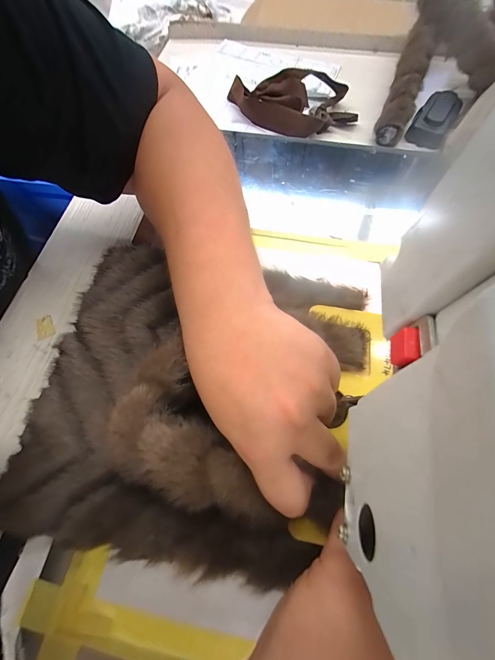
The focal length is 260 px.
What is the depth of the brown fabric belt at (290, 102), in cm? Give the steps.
Endpoints: (227, 95), (345, 95)
Actual size: about 18.0 cm
Size in pixels = 345 - 227 = 118 px
Depth = focal length * actual size / size in pixels = 260 * 18.0 / 118 = 39.7 cm
